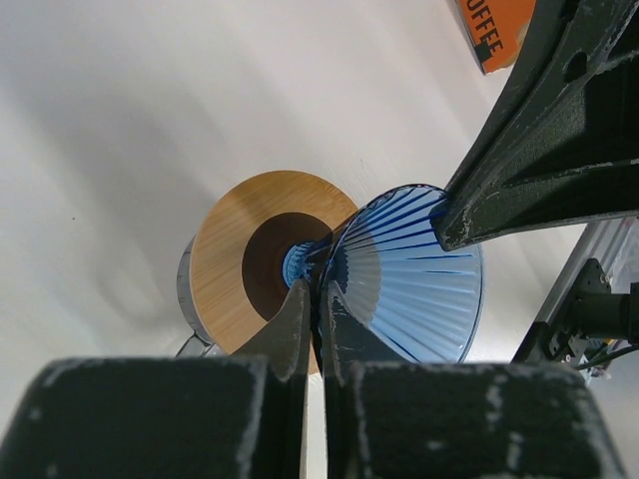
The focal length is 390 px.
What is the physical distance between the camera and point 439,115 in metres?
0.474

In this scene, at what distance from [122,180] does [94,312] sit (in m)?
0.097

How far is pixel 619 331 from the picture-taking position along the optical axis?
514 millimetres

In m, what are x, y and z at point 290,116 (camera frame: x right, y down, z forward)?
(-0.031, -0.119, 0.367)

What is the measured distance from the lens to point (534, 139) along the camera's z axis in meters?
0.145

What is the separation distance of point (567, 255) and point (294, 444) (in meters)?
0.659

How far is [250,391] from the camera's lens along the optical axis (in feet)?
0.113

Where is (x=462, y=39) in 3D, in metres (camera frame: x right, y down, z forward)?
(0.188, -0.273, 0.520)

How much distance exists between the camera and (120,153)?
287mm

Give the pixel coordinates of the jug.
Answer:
(185, 289)

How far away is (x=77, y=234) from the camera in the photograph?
0.267m

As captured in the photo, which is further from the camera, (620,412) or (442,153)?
(620,412)

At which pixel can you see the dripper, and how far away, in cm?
(409, 269), 19.8 cm

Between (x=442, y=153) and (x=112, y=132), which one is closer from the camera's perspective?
(x=112, y=132)

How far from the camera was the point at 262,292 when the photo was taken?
0.221 metres

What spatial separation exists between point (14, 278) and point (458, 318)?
0.269 metres

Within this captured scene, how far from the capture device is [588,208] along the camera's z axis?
0.524 feet

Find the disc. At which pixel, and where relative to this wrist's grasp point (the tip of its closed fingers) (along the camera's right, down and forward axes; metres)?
(226,249), offset (-0.052, -0.014, 0.066)

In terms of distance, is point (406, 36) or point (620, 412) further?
point (620, 412)

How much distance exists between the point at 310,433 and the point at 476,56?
1.917 ft
